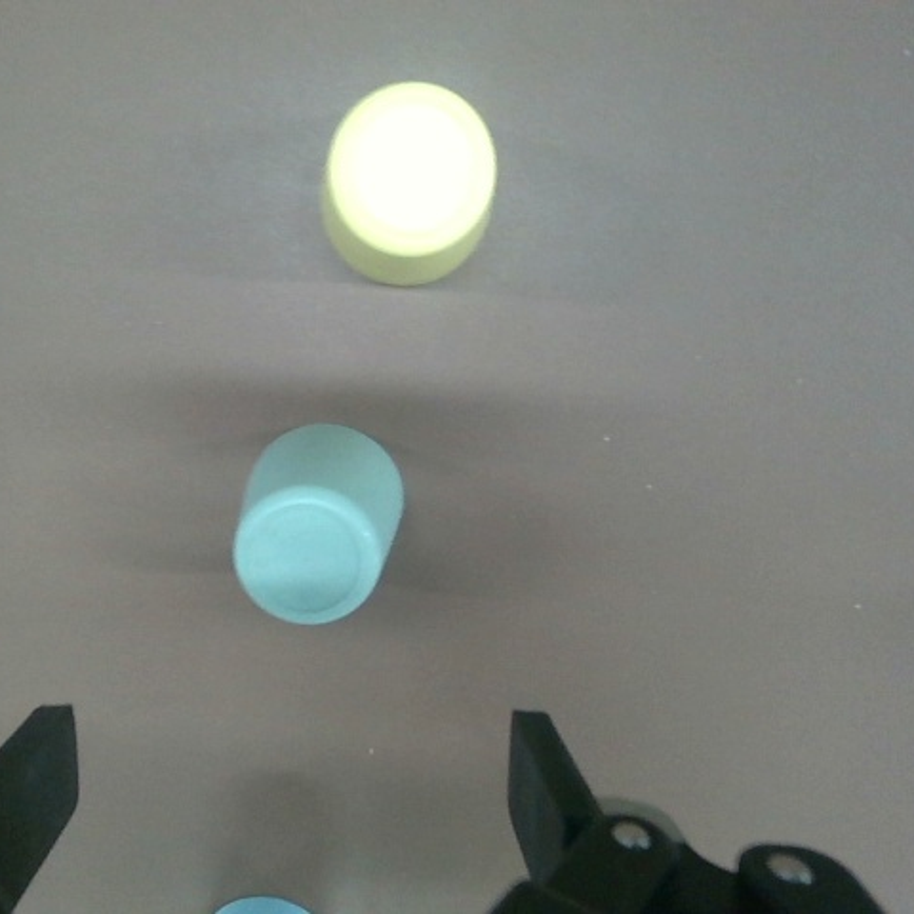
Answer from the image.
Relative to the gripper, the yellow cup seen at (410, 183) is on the right.
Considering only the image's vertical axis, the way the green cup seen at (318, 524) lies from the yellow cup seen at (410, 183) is down.
